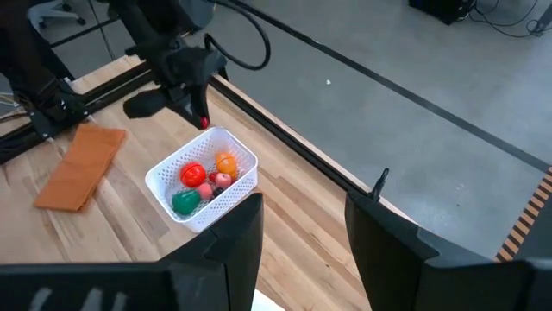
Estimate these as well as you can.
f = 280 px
As far as I can tell, the red ball at (x=192, y=172) is 59.5 centimetres from the camera.
The real-world width of the red ball at (x=192, y=172) is close to 5.2 centimetres.
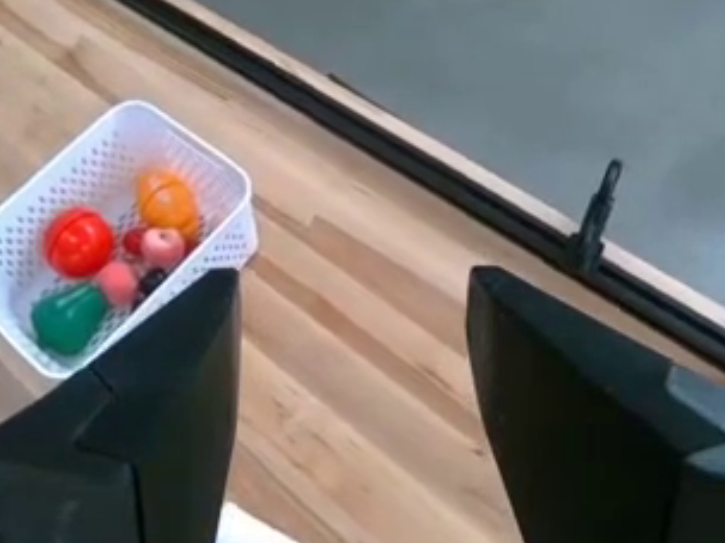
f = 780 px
As far as I can tell, the red tomato-like ball at (x=80, y=238) is 59.9 centimetres from the camera.
The real-world width of the red tomato-like ball at (x=80, y=238) is close to 5.2 centimetres.
